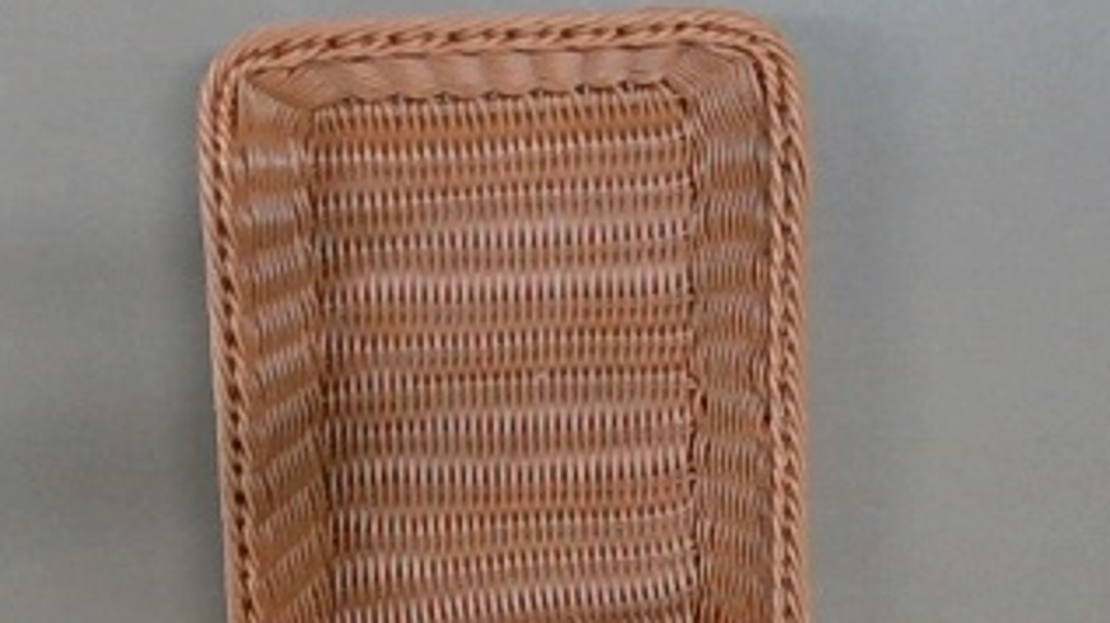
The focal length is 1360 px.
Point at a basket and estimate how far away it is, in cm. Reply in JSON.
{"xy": [505, 243], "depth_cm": 60.5}
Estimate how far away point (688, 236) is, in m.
0.606
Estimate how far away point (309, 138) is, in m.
0.595
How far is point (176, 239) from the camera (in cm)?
60.5
